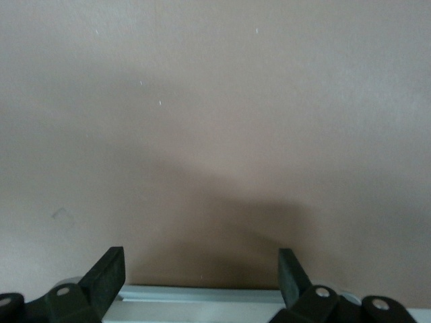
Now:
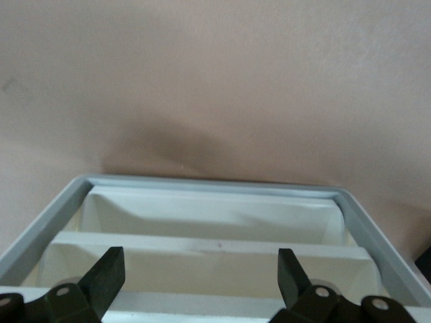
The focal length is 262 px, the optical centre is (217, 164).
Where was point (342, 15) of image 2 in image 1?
[329, 157]
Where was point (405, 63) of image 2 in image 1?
[388, 189]
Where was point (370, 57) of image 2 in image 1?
[358, 186]
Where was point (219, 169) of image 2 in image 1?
[236, 278]
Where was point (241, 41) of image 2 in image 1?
[249, 178]
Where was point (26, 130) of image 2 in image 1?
[67, 248]
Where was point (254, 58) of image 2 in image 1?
[261, 189]
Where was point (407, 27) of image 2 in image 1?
[383, 165]
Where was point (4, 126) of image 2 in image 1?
[49, 245]
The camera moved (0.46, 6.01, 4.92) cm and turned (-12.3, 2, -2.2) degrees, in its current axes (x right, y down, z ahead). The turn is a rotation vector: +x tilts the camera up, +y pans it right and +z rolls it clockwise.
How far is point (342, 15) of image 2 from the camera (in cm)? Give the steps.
Match in image 1: (329, 157)
Lens distortion: small
Without the rotation = (329, 157) rotated by (12.3, -2, 2.2) degrees = (322, 104)
Shift in y = 104 - 15 = 89 px
Pixels from centre = 104 - 164 = -60 px
Depth = (focal length × move down - pixels from centre × move ahead) / shift = (262 × 6.01 - (-60) × 4.92) / 89 = (1574.62 - (-295.2)) / 89 = 1869.82 / 89 = 21.0 cm
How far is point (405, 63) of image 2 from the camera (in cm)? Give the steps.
Match in image 1: (388, 189)
Lens distortion: small
Without the rotation = (388, 189) rotated by (12.3, -2, 2.2) degrees = (375, 139)
Shift in y = 139 - 63 = 76 px
Pixels from centre = 139 - 164 = -25 px
Depth = (focal length × move down - pixels from centre × move ahead) / shift = (262 × 6.01 - (-25) × 4.92) / 76 = (1574.62 - (-123)) / 76 = 1697.62 / 76 = 22.3 cm
